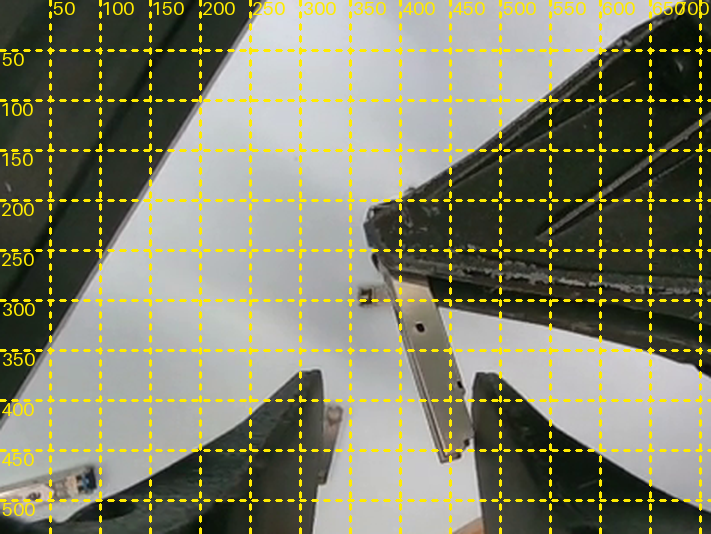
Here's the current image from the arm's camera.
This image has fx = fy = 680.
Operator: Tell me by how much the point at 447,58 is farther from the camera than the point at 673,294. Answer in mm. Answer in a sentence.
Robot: The extra depth of the point at 447,58 over the point at 673,294 is 392 millimeters.
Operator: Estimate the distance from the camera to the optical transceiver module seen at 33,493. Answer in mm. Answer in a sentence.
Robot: The distance from the camera to the optical transceiver module seen at 33,493 comes out to 381 millimeters.
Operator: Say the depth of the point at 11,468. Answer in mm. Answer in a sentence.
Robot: The picture puts the point at 11,468 at a depth of 378 millimeters.
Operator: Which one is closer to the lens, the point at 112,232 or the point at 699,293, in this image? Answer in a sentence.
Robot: Of the point at 112,232 and the point at 699,293, nearest the camera position is the point at 699,293.
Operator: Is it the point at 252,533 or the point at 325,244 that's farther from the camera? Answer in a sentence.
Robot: Between the point at 252,533 and the point at 325,244, the object deeper in the scene is the point at 325,244.
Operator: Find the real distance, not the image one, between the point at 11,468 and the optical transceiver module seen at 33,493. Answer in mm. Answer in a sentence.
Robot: A string stretched from the point at 11,468 to the optical transceiver module seen at 33,493 would measure 19 millimeters.
